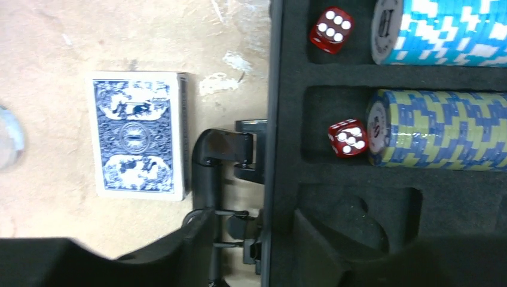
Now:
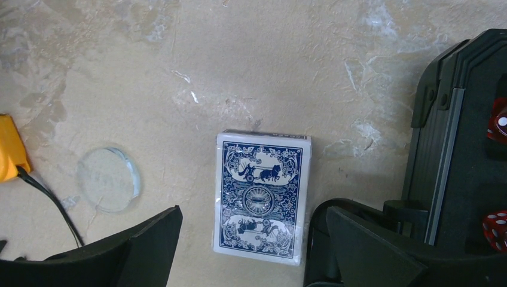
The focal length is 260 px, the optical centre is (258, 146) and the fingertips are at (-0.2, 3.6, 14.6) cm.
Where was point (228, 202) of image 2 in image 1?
[106, 143]
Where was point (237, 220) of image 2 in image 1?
[117, 161]
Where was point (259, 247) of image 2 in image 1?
[142, 185]
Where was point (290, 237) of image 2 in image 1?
[169, 171]
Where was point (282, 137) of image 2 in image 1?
[151, 71]
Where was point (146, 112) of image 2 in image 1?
[18, 59]
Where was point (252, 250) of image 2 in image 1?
[135, 189]
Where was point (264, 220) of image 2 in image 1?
[143, 158]
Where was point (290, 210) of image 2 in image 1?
[165, 145]
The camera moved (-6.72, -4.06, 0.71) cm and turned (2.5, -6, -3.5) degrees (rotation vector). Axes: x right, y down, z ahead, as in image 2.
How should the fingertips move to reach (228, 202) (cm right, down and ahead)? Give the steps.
In image 1: (106, 143)
Lens distortion: small
With the camera's turn undone = (106, 143) rotated by (-2.5, 6, 3.5) degrees = (141, 146)
Disparity in x = 141 - 228 = -87 px
Pixels from centre = 141 - 258 = -117 px
Depth = (focal length · move right - pixels from centre · move ahead) / disparity = (260 · (-6.72) - (-117) · 0.71) / (-87) = (-1747.2 - (-83.07)) / (-87) = -1664.13 / (-87) = 19.1 cm
Right of the camera = (x - centre x) · depth / focal length = (228 - 258) · 19.1 / 260 = -2.2 cm
Down from the camera = (y - centre y) · depth / focal length = (202 - 146) · 19.1 / 260 = 4.1 cm
From the fingertips = (right, down, depth) - fingertips = (-2.2, 4.1, 19.1) - (-0.2, 3.6, 14.6) = (-2.0, 0.5, 4.5) cm
Would closing now pinch that exact spot? no
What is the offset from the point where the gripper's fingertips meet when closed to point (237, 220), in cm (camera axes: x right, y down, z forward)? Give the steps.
In image 1: (117, 161)
Lens distortion: small
With the camera's turn undone = (117, 161) rotated by (-2.5, 6, 3.5) degrees = (149, 164)
Disparity in x = 149 - 237 = -88 px
Pixels from centre = 149 - 258 = -109 px
Depth = (focal length · move right - pixels from centre · move ahead) / disparity = (260 · (-6.72) - (-109) · 0.71) / (-88) = (-1747.2 - (-77.39)) / (-88) = -1669.81 / (-88) = 19.0 cm
Right of the camera = (x - centre x) · depth / focal length = (237 - 258) · 19.0 / 260 = -1.5 cm
Down from the camera = (y - centre y) · depth / focal length = (220 - 146) · 19.0 / 260 = 5.4 cm
From the fingertips = (right, down, depth) - fingertips = (-1.5, 5.4, 19.0) - (-0.2, 3.6, 14.6) = (-1.3, 1.8, 4.4) cm
Would closing now pinch that exact spot? no
